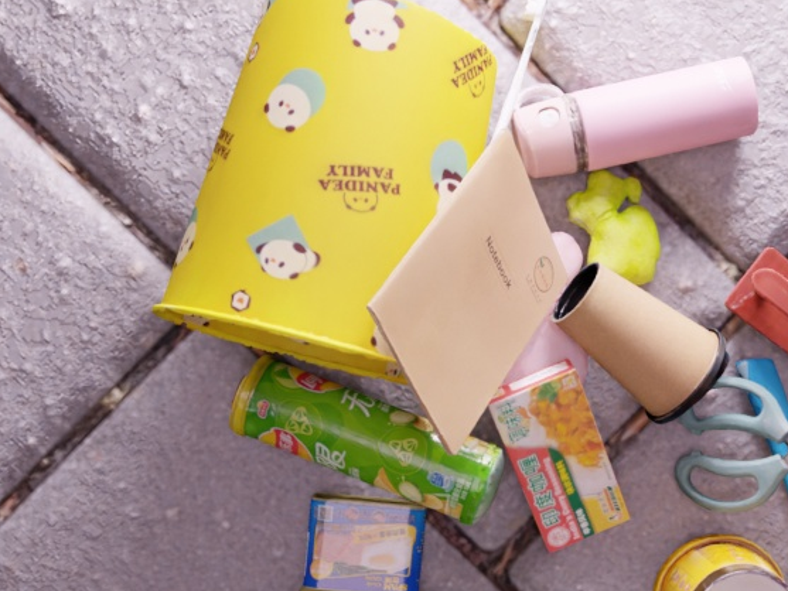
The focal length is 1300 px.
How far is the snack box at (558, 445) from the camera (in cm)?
108.3
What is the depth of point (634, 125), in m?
1.044
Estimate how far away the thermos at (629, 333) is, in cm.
106.6
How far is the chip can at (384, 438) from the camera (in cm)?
106.2
